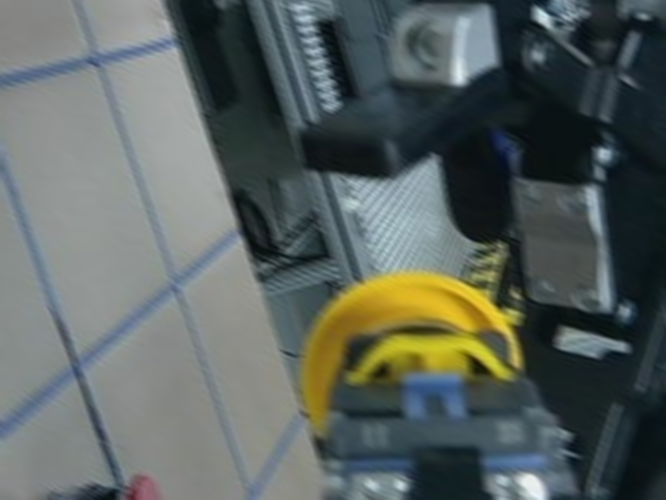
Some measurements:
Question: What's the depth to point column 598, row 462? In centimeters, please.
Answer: 25.0 cm

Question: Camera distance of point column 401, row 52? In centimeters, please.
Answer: 21.4 cm

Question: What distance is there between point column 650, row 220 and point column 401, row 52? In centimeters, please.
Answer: 7.6 cm

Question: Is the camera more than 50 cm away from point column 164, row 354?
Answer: yep

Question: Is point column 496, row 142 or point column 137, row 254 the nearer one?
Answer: point column 496, row 142

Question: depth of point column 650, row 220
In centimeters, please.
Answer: 25.2 cm

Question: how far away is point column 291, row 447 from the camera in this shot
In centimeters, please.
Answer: 135.4 cm

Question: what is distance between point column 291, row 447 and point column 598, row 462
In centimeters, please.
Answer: 112.5 cm

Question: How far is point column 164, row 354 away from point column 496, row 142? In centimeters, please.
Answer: 87.0 cm

